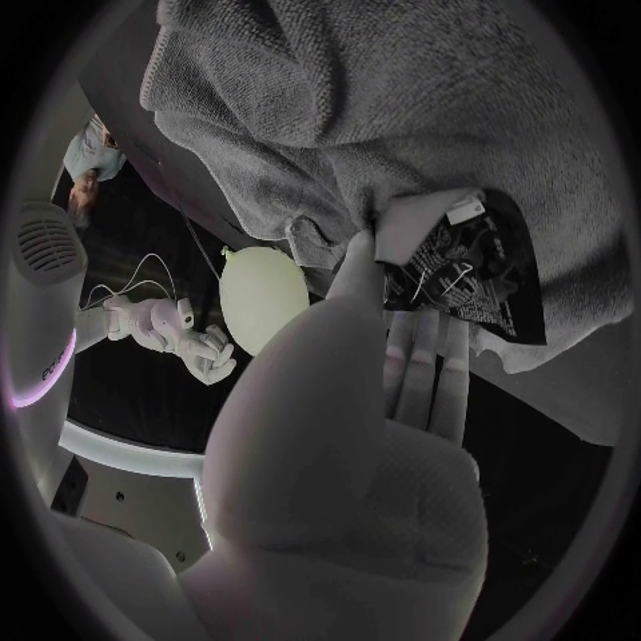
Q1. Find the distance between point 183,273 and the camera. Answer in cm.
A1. It's roughly 91.8 centimeters from the lens.

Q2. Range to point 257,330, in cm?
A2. The camera is 27.6 centimeters from point 257,330.

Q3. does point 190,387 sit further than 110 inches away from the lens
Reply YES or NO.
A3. NO

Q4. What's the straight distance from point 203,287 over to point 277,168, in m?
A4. About 1.201 meters.

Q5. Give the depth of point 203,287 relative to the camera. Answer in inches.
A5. The depth is 40.6 inches.

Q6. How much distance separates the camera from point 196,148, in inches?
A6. Approximately 3.8 inches.

